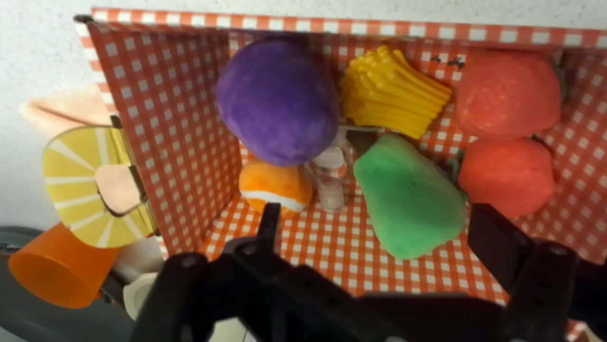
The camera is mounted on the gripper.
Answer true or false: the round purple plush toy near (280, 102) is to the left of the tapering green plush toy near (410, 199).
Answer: True.
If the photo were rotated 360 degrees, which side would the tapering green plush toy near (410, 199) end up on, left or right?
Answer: Right.
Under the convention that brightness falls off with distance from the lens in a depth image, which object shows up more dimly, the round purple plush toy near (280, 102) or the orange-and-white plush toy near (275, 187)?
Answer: The orange-and-white plush toy.
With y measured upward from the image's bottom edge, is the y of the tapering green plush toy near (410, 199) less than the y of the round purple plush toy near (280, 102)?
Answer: Yes.
